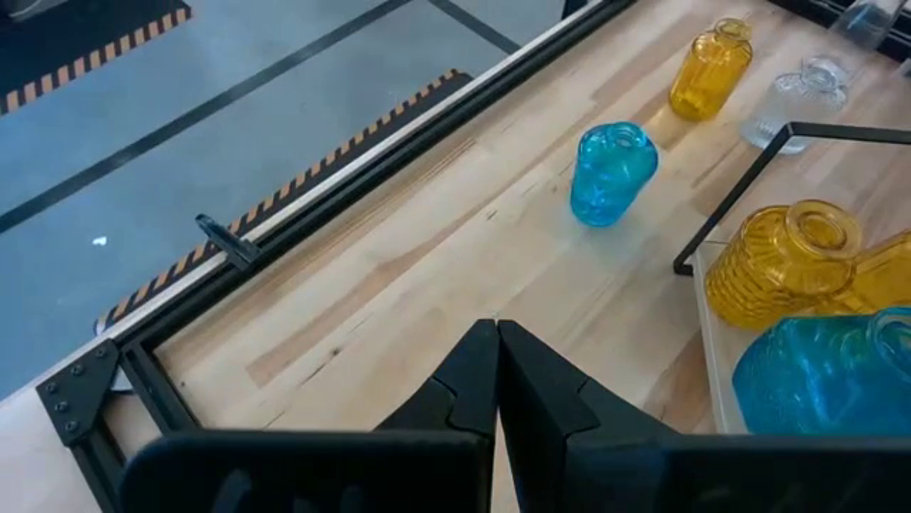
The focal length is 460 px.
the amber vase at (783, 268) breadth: 3 in
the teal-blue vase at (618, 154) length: 4 in
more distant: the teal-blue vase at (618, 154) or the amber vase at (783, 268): the teal-blue vase
